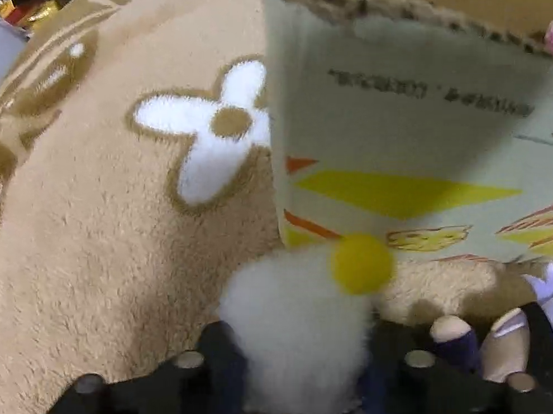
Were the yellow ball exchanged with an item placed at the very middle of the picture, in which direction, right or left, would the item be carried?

right

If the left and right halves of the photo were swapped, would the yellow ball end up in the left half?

yes

